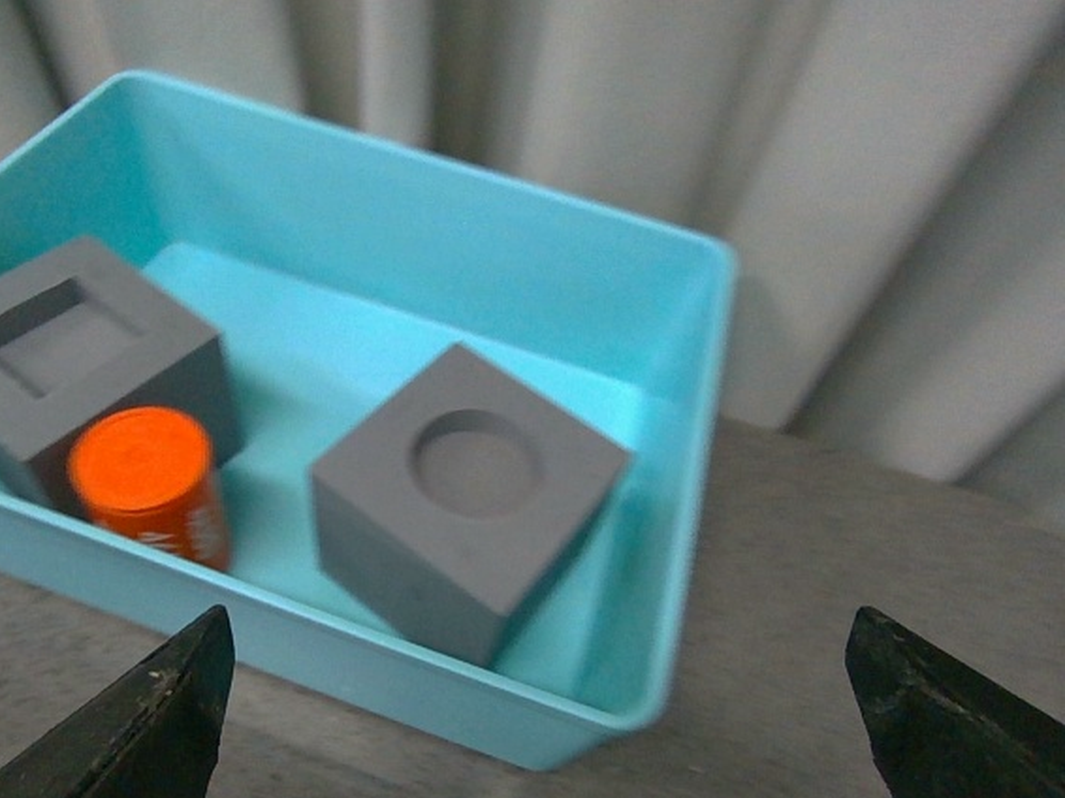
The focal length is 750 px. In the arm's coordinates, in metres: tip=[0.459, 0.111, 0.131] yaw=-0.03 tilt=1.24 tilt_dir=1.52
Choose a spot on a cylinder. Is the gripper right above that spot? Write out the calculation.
Cylinder: at (142, 480)
Spot straight below the gripper: below the picture
Error right in the picture ≈ -0.111 m
Error up in the picture ≈ 0.112 m
Picture right, in the arm's axes = (cos(yaw), sin(yaw)) = (cos(-0.03), sin(-0.03)) = (1.000, -0.030)
Picture up, in the arm's axes = (-sin(yaw), cos(yaw)) = (0.030, 1.000)
Move = error right × picture right + error up × picture up = -0.111 × (1.000, -0.030) + 0.112 × (0.030, 1.000) = (-0.108, 0.115) m
Goal = tip + move = (0.459, 0.111) + (-0.108, 0.115) = (0.351, 0.226) m
Length of the move = √((-0.108)² + 0.115²) = 0.158 m
Lined up (within 0.02 m)? 0.158 ≥ 0.02, so no
